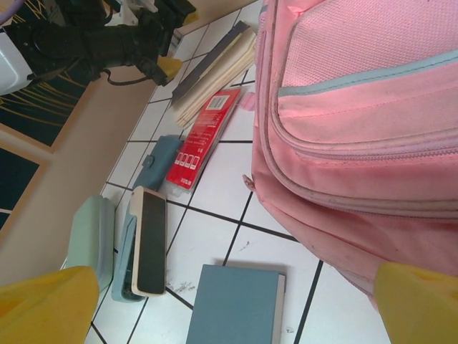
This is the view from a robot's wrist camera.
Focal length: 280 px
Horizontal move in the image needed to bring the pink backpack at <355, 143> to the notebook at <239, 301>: left.
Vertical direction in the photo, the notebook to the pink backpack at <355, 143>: up.
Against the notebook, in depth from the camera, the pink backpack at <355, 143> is closer.
